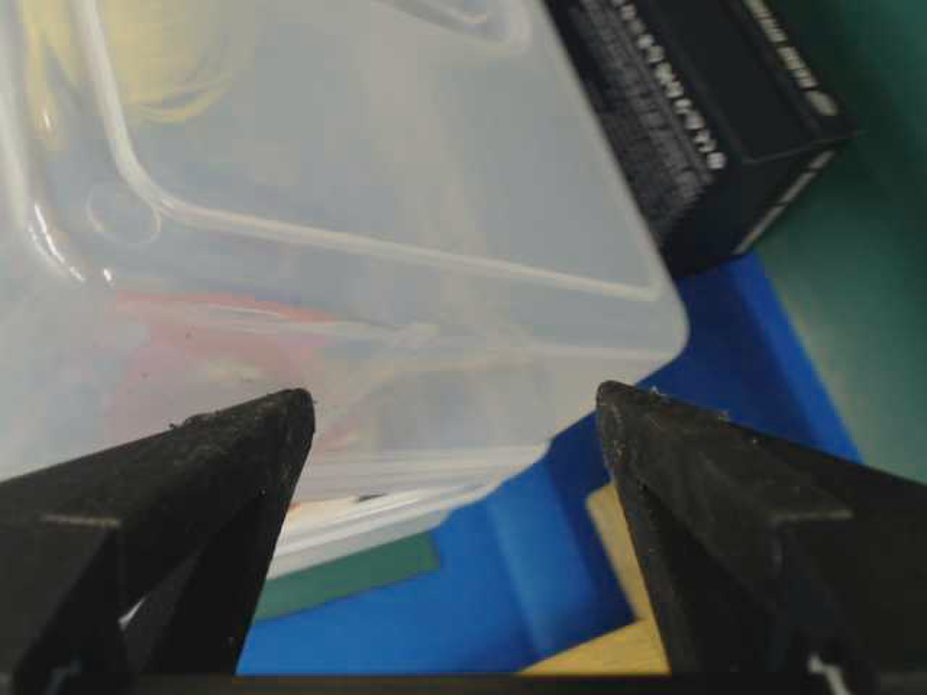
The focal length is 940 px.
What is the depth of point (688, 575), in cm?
12.3
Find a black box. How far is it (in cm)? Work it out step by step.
Position in the image: (719, 119)
Edge pixels: (612, 142), (800, 54)
Size in the image = √((800 − 612)² + (142 − 54)²) = 208 px
Real size ≈ 7.6 cm
Depth = focal length × real size ÷ size in the image = 940 × 7.6 ÷ 208 = 34.3 cm
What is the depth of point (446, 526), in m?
0.35
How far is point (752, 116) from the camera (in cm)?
32.6
